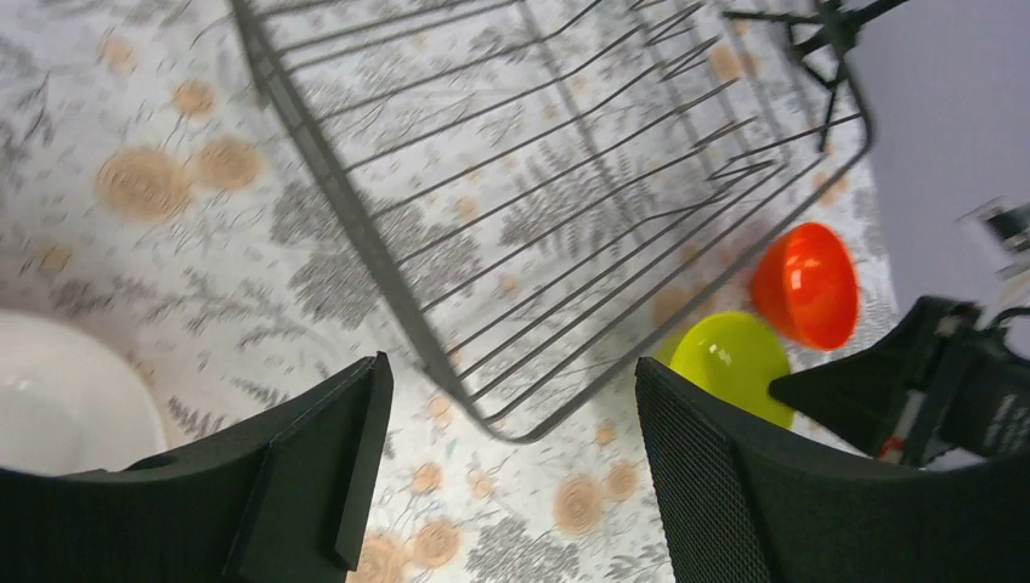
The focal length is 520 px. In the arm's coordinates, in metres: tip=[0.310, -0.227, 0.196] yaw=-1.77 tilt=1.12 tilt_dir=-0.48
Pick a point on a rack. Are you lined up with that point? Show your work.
Rack: pixel (627, 185)
Going straight down, the gripper lands at: (356, 375)
Offset right in the picture ≈ 0.208 m
Offset up in the picture ≈ 0.157 m
Picture right, in the arm's axes = (cos(yaw), sin(yaw)) = (cos(-1.77), sin(-1.77)) = (-0.198, -0.980)
Picture up, in the arm's axes = (-sin(yaw), cos(yaw)) = (0.980, -0.198)
Move = offset right * picture right + offset up * picture up = 0.208 * (-0.198, -0.980) + 0.157 * (0.980, -0.198) = (0.113, -0.235) m
Goal = tip + move = (0.310, -0.227) + (0.113, -0.235) = (0.423, -0.462) m
Distance to move = sqrt(0.113^2 + (-0.235)^2) = 0.261 m
Lined up (within 0.02 m)? 0.261 >= 0.02, so no
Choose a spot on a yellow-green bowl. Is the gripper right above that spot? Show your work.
Yellow-green bowl: pixel (728, 357)
Going straight down, the gripper lands at: (356, 375)
Offset right in the picture ≈ 0.249 m
Offset up in the picture ≈ 0.016 m
Picture right, in the arm's axes = (cos(yaw), sin(yaw)) = (cos(-1.77), sin(-1.77)) = (-0.198, -0.980)
Picture up, in the arm's axes = (-sin(yaw), cos(yaw)) = (0.980, -0.198)
Move = offset right * picture right + offset up * picture up = 0.249 * (-0.198, -0.980) + 0.016 * (0.980, -0.198) = (-0.034, -0.247) m
Goal = tip + move = (0.310, -0.227) + (-0.034, -0.247) = (0.276, -0.474) m
Distance to move = sqrt((-0.034)^2 + (-0.247)^2) = 0.249 m
Lined up (within 0.02 m)? 0.249 >= 0.02, so no
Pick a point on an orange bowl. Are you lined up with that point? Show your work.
Orange bowl: pixel (803, 282)
Going straight down, the gripper lands at: (356, 375)
Offset right in the picture ≈ 0.393 m
Offset up in the picture ≈ 0.091 m
Picture right, in the arm's axes = (cos(yaw), sin(yaw)) = (cos(-1.77), sin(-1.77)) = (-0.198, -0.980)
Picture up, in the arm's axes = (-sin(yaw), cos(yaw)) = (0.980, -0.198)
Move = offset right * picture right + offset up * picture up = 0.393 * (-0.198, -0.980) + 0.091 * (0.980, -0.198) = (0.011, -0.403) m
Goal = tip + move = (0.310, -0.227) + (0.011, -0.403) = (0.321, -0.630) m
Distance to move = sqrt(0.011^2 + (-0.403)^2) = 0.403 m
Lined up (within 0.02 m)? 0.403 >= 0.02, so no
